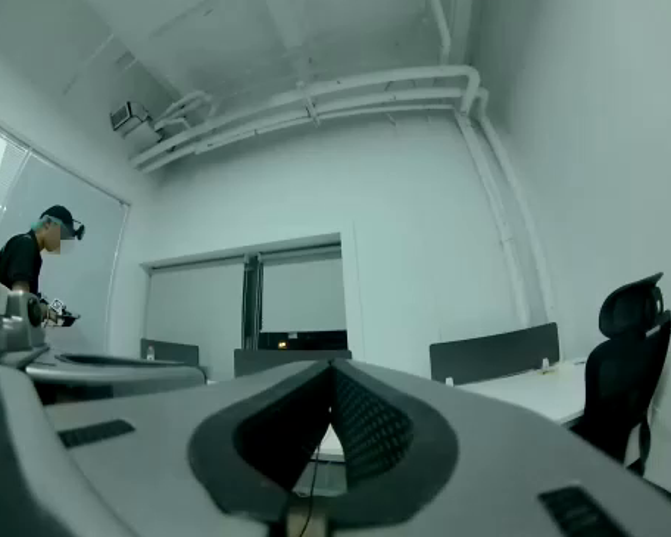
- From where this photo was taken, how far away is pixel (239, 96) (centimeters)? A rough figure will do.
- 192 centimeters
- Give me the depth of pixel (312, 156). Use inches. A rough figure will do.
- 70 inches
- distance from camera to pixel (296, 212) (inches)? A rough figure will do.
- 65 inches
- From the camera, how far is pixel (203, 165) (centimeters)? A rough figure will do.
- 207 centimeters
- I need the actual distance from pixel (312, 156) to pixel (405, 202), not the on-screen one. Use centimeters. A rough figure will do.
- 89 centimeters
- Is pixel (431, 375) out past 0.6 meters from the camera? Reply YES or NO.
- YES
